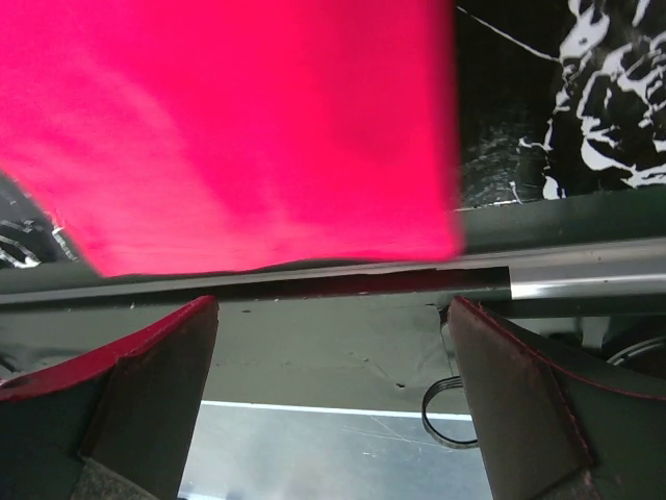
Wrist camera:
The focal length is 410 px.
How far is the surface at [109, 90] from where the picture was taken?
Depth: 15.0 cm.
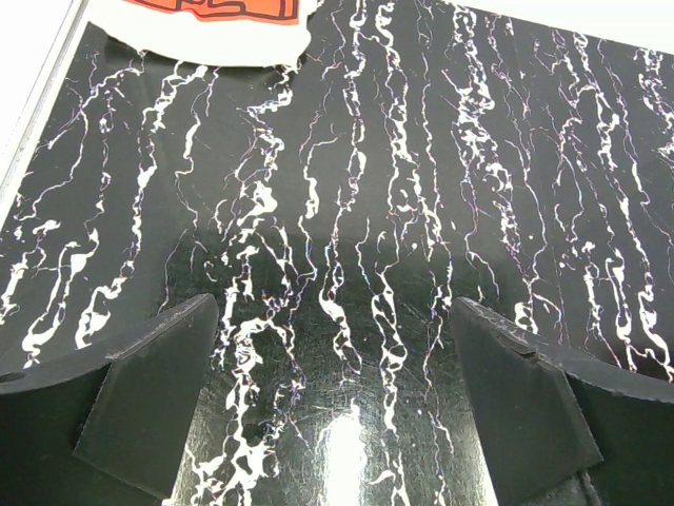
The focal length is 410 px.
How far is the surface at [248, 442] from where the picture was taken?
Depth: 35.1 cm.
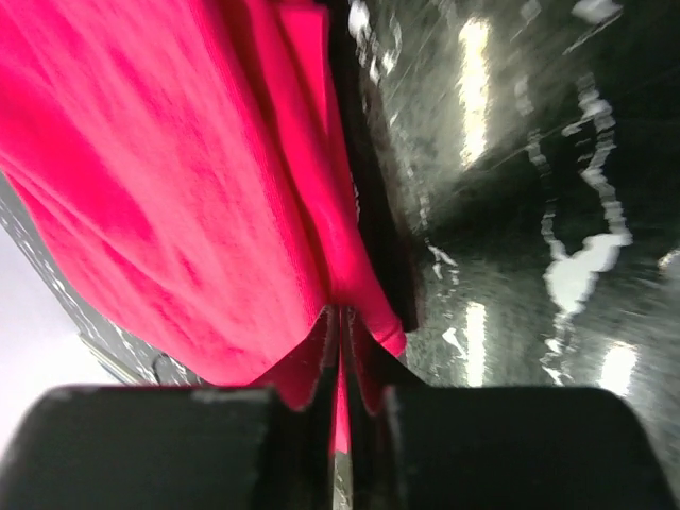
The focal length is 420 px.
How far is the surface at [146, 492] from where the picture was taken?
Depth: 3.0 cm.
